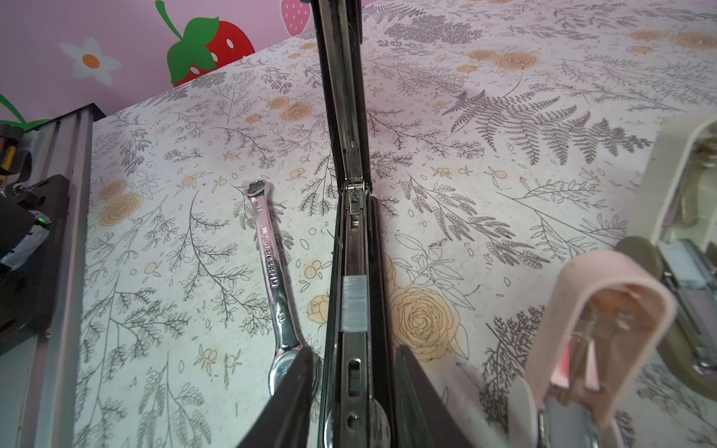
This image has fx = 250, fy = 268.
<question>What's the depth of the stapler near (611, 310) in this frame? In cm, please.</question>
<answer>7.7</answer>
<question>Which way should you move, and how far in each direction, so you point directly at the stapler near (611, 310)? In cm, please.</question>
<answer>right by 8.0, up by 2.9</answer>
